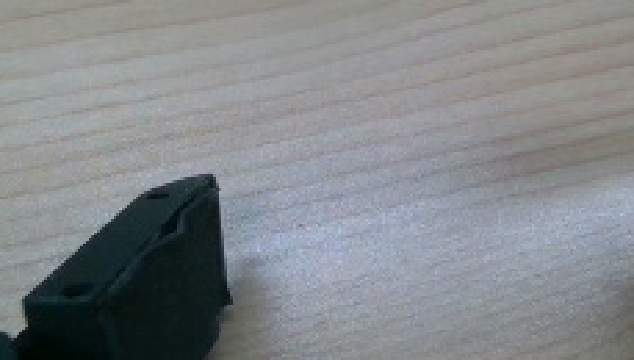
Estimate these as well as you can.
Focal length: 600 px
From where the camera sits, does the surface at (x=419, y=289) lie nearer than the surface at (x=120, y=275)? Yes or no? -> No
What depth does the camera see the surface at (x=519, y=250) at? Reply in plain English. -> Somewhere near 104 mm.
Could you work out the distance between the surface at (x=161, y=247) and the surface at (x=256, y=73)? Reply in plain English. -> Best guess: 63 mm.
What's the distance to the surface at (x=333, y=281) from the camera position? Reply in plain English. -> Its depth is about 105 mm.
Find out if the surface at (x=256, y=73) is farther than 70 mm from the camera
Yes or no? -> Yes
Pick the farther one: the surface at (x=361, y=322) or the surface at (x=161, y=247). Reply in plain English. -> That would be the surface at (x=361, y=322).
